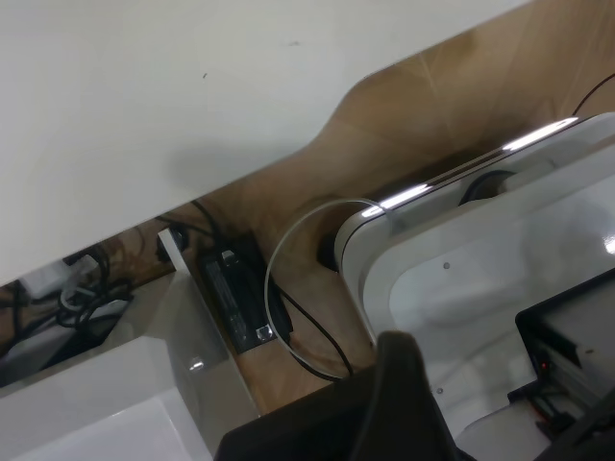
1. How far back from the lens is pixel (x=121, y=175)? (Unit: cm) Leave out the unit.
37.9
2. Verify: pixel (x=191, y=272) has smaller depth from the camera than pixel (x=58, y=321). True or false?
false
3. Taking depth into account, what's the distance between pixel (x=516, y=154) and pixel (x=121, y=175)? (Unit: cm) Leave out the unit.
71.2
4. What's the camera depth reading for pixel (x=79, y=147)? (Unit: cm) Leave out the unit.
37.3
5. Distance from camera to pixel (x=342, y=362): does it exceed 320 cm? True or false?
false
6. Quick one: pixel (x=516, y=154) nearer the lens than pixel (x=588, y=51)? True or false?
true
